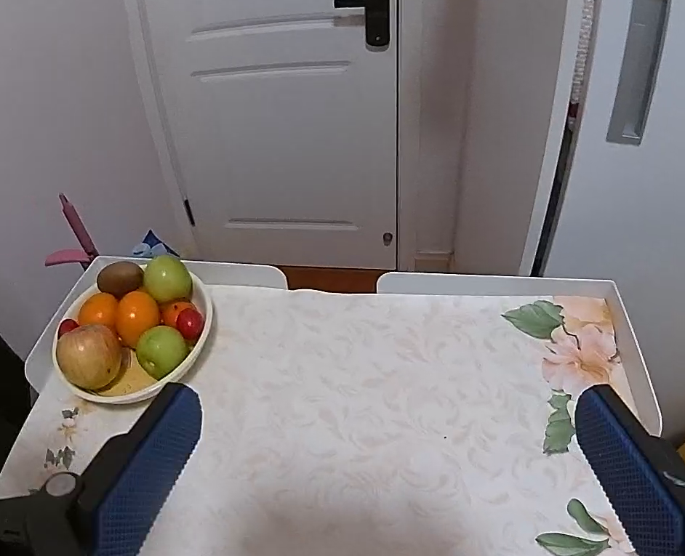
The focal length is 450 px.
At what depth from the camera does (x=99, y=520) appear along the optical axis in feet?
0.207

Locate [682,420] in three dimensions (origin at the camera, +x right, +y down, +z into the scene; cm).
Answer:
(77.9, 34.6, 77.6)

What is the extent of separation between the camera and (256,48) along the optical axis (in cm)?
112.6

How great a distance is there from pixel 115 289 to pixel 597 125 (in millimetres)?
560

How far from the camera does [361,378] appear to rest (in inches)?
16.56

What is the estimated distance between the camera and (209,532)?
0.312 metres

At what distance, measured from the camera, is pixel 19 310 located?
834 mm

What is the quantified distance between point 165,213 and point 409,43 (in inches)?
39.14

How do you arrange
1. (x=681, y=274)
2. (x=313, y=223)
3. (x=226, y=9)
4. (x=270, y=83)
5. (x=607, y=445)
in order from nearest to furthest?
1. (x=607, y=445)
2. (x=681, y=274)
3. (x=226, y=9)
4. (x=270, y=83)
5. (x=313, y=223)

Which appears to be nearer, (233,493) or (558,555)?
(558,555)

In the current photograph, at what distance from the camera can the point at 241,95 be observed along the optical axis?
1233 mm

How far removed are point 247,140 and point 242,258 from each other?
1.666 feet

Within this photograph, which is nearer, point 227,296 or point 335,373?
point 335,373

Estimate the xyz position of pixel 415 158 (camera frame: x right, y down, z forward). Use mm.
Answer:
(217, -360, 1300)

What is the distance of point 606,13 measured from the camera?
31.2 cm

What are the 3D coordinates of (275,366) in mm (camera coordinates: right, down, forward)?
(-67, 88, 437)

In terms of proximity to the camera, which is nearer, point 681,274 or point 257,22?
point 681,274

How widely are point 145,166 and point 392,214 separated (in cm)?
83.8

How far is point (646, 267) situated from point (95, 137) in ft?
4.232

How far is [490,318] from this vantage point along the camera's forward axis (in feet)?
1.513

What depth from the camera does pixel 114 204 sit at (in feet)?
3.913

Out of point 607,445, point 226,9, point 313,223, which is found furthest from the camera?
point 313,223

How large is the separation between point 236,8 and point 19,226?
31.44 inches
